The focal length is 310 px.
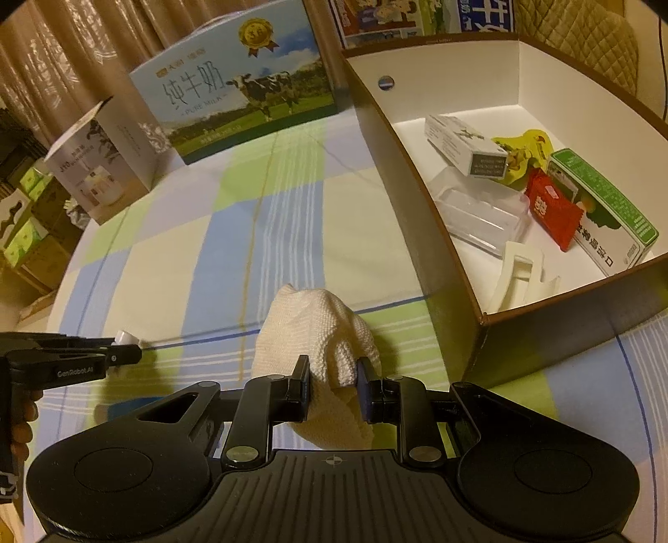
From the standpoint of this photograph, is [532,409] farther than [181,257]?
No

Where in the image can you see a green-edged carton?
(605,208)

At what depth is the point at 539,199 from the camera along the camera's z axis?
0.690ft

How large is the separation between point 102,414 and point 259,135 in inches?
17.07

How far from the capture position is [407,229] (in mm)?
228

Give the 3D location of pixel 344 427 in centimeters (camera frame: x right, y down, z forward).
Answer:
(0.5, 6.1, 13.0)

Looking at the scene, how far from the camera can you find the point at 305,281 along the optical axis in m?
0.27

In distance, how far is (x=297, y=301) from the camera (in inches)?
6.01

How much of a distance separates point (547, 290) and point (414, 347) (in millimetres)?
104

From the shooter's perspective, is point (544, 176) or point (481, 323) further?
point (544, 176)

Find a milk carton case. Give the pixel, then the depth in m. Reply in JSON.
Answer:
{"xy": [237, 104], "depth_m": 0.390}

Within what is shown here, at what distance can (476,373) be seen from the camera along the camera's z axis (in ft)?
0.45

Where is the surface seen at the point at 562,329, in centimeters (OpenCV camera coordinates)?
(10.1, 1.8, 11.0)

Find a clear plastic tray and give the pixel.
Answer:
(479,217)

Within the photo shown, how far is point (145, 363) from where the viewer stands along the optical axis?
10.60 inches

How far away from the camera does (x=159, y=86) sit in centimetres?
33.7

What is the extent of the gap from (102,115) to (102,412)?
436 mm

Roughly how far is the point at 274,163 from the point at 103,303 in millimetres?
303

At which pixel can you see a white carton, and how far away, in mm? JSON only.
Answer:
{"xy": [464, 146], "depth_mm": 229}

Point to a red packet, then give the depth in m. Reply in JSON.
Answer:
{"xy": [550, 208], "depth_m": 0.204}

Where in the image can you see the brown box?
(422, 233)

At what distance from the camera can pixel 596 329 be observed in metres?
0.13

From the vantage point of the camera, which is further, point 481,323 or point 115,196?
point 115,196
